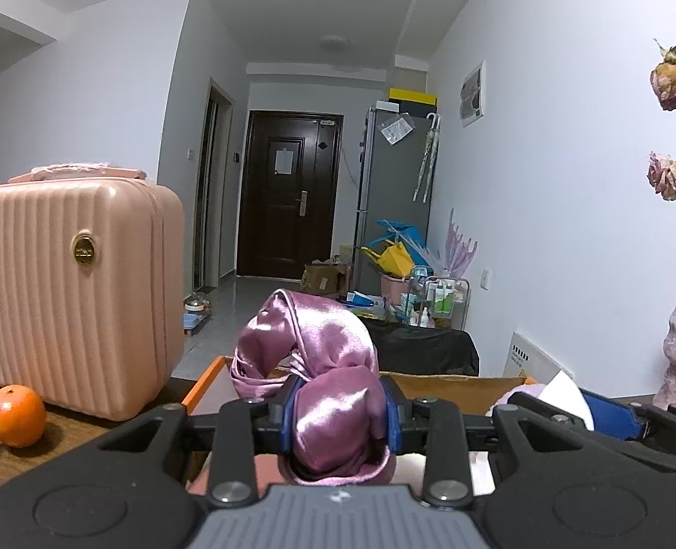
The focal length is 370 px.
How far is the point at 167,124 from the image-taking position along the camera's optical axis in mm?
2319

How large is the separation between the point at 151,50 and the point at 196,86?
58.7 centimetres

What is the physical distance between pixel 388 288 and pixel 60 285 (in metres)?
2.439

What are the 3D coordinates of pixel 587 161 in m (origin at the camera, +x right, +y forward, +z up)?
(0.762, 0.918, 0.357)

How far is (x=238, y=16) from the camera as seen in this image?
275.3 cm

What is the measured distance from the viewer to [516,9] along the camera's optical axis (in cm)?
128.1

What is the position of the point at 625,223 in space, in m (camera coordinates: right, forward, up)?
(0.751, 0.757, 0.145)

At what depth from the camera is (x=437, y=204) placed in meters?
2.671

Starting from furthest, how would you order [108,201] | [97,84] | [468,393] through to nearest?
[97,84] > [468,393] > [108,201]

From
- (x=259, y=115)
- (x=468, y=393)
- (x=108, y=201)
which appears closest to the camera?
(x=108, y=201)

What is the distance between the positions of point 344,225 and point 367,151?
1.911 meters

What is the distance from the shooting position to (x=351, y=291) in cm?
307.2

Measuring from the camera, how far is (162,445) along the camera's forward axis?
0.071 m

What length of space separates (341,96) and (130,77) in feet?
9.049

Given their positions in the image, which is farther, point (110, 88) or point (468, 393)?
point (110, 88)

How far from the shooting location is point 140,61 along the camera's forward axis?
2135mm

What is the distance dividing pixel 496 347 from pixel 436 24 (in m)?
2.535

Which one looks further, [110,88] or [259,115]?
[259,115]

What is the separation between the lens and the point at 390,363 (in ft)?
3.551

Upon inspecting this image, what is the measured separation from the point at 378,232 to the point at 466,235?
93.6 cm

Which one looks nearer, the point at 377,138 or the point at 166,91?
the point at 166,91

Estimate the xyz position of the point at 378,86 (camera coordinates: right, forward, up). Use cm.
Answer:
(48.3, 415.2, 232.2)

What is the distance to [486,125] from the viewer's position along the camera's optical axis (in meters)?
1.752
